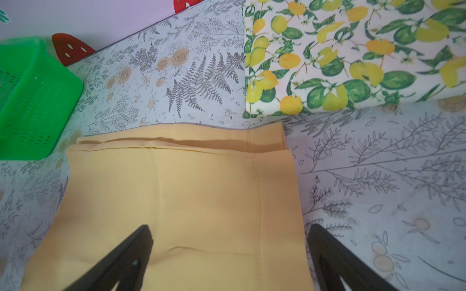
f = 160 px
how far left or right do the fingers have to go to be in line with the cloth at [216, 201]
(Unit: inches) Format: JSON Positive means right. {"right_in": -0.7}
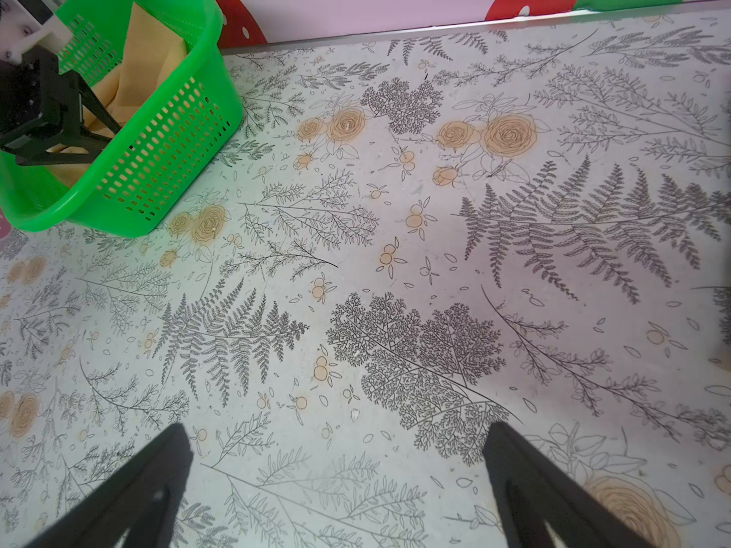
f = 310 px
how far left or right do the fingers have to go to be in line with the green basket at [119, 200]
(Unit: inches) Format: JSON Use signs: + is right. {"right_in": -8.4}
